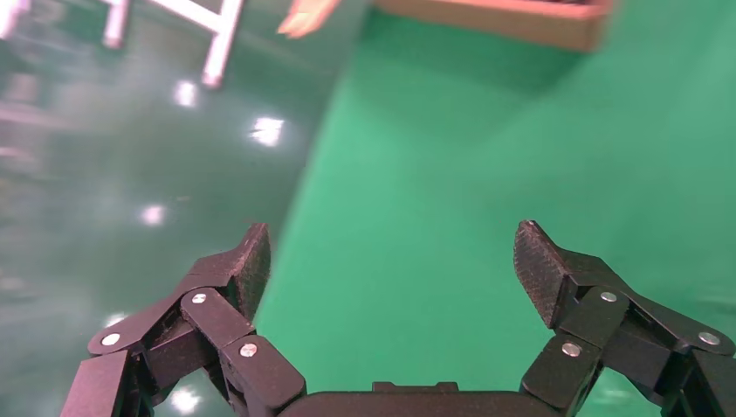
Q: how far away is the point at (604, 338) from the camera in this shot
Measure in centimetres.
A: 8.7 centimetres.
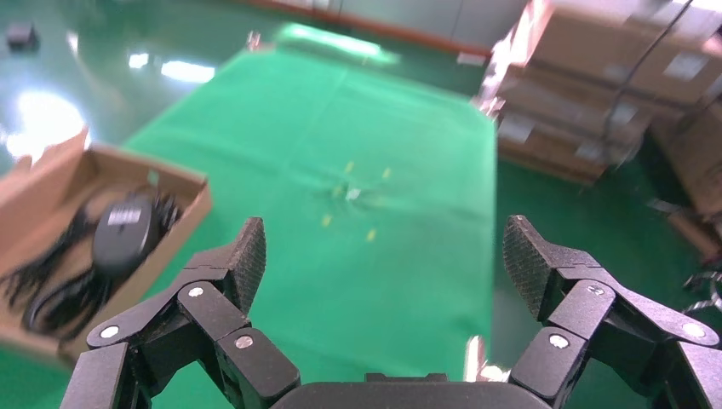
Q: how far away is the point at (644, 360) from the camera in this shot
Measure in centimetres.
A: 9.4 centimetres.
